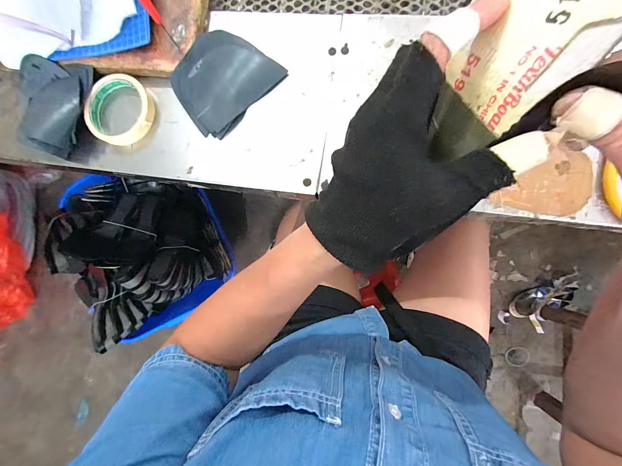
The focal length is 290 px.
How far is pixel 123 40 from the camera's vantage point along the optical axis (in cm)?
37.8

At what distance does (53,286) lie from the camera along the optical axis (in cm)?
112.9

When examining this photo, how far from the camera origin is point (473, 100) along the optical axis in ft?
0.514

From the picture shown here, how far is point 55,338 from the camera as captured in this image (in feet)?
3.535

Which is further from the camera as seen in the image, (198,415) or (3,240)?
(3,240)

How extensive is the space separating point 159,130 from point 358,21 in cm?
30.1

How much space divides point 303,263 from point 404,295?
1.120 feet

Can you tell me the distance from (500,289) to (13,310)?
6.125ft

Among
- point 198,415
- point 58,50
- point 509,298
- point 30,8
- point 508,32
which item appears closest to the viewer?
point 508,32

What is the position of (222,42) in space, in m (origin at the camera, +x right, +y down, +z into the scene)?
(-0.116, -0.251, 0.377)

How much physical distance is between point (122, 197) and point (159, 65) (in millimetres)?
599

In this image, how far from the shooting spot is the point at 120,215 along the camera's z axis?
817 millimetres

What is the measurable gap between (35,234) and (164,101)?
1.308m

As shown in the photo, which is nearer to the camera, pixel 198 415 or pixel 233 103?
pixel 198 415

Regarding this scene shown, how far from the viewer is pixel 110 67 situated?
38.5 cm

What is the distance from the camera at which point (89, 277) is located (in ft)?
2.759

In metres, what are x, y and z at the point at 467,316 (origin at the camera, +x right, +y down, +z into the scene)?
(0.247, 0.131, 0.452)

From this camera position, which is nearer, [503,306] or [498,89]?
[498,89]

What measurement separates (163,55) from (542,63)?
418 mm

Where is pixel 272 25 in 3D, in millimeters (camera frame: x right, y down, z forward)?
(-52, -280, 387)

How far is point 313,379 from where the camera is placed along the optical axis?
0.212 m

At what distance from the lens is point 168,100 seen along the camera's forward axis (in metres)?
0.387

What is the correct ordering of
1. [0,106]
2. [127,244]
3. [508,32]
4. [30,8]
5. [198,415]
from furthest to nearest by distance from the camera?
[127,244]
[0,106]
[30,8]
[198,415]
[508,32]
